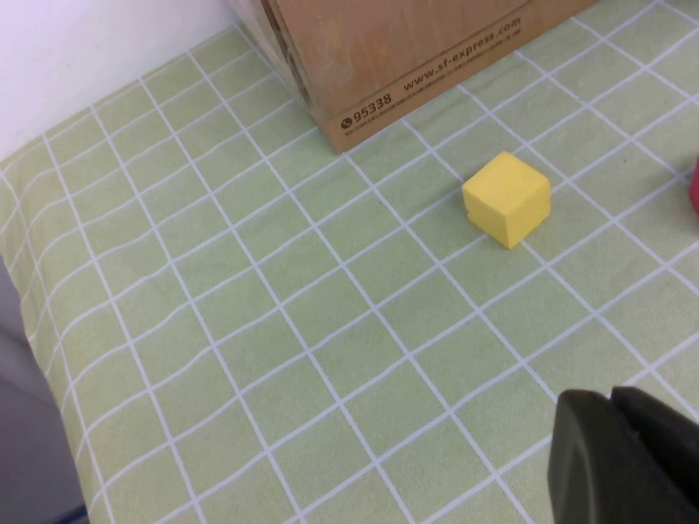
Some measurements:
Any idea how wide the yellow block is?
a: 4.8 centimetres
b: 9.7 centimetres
a
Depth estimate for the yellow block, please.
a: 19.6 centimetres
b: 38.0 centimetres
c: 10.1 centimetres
b
